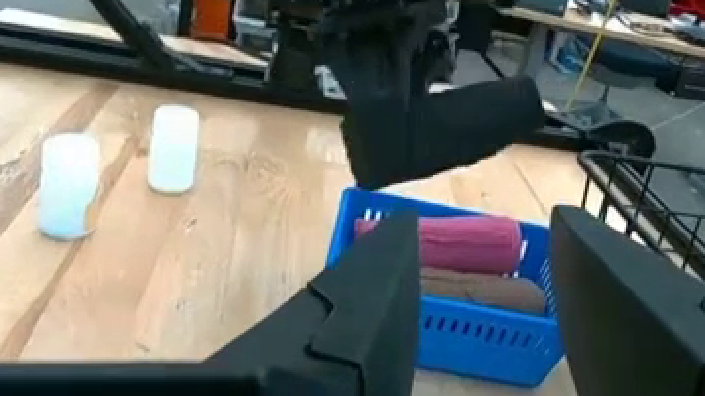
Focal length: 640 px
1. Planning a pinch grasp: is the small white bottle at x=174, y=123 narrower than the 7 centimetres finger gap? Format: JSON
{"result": true}
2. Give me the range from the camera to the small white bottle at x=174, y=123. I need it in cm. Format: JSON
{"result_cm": 47.6}
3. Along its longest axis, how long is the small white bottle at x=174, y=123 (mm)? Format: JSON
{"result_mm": 68}
